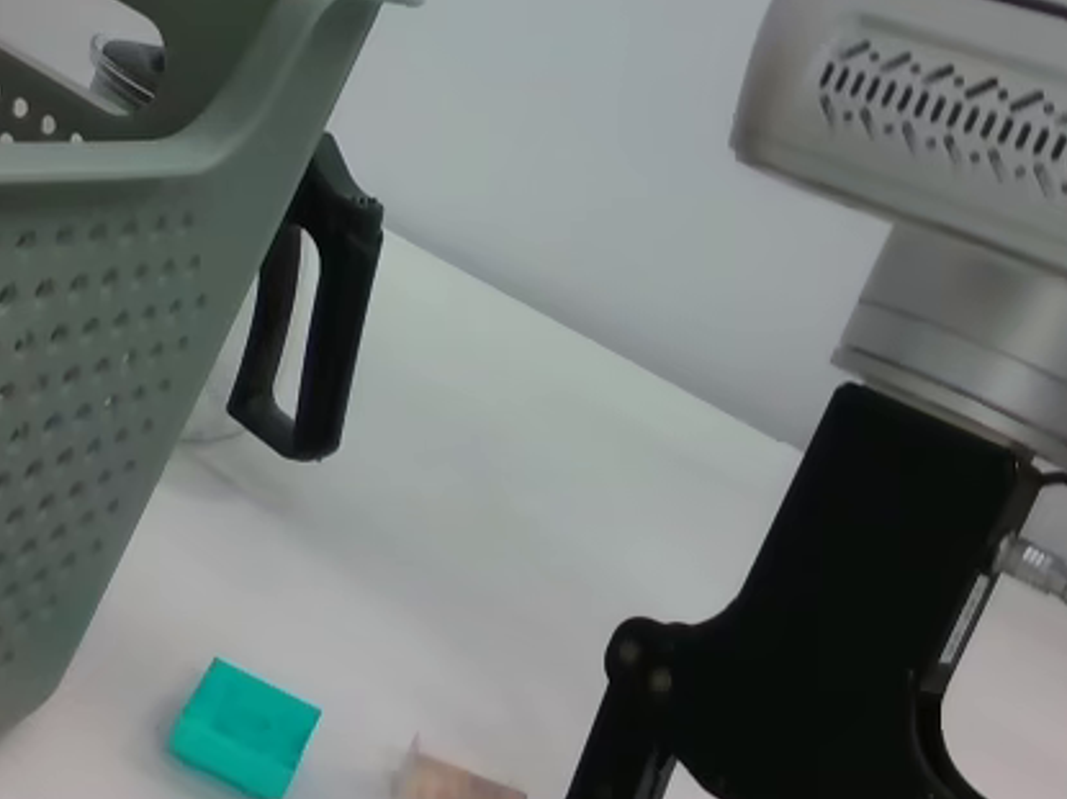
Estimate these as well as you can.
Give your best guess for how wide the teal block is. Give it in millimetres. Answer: 31
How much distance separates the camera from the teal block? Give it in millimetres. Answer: 392
